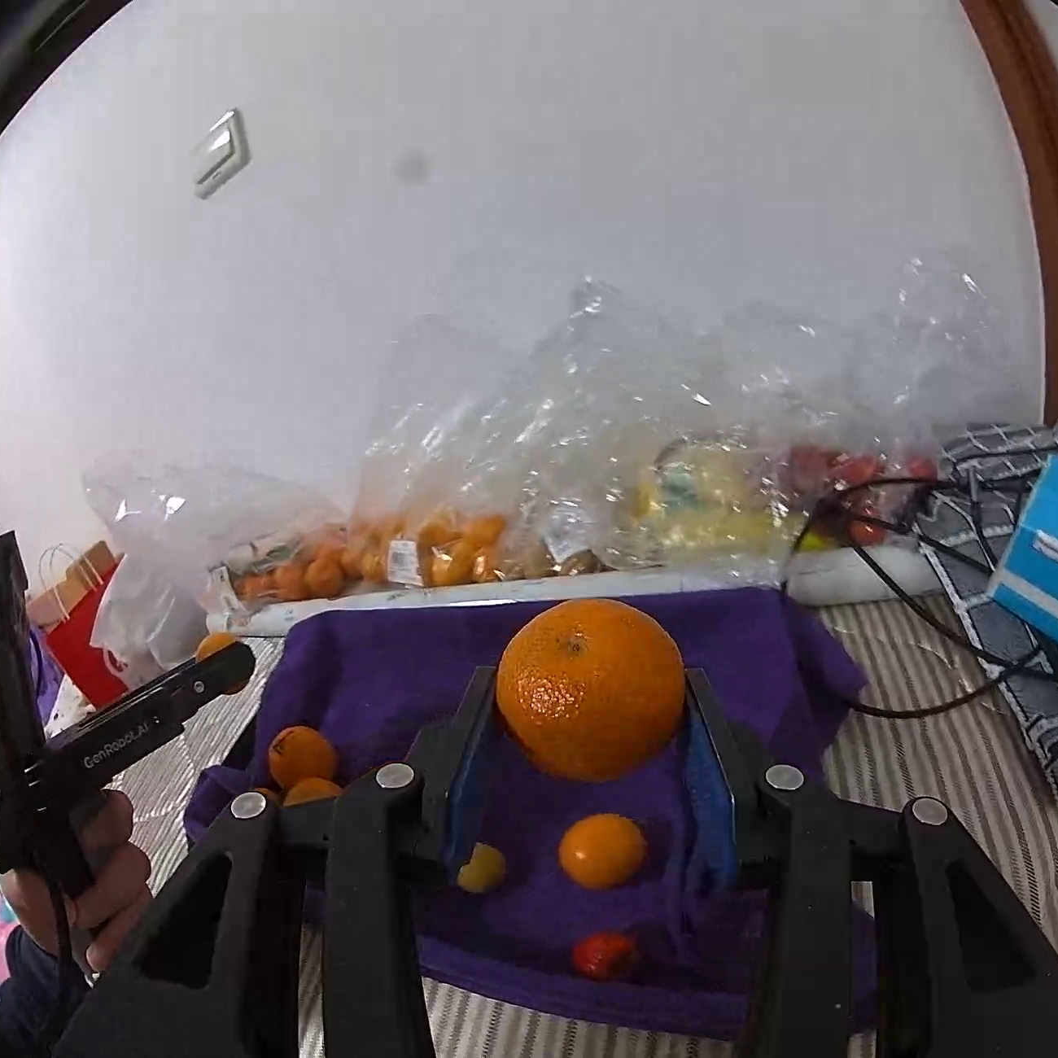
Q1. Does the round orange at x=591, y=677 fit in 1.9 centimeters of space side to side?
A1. no

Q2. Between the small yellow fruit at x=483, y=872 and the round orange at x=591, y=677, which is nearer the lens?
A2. round orange

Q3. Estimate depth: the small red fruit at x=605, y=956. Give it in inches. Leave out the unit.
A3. 5.2

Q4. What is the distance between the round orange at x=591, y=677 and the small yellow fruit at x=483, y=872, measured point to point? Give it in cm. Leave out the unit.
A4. 14.3

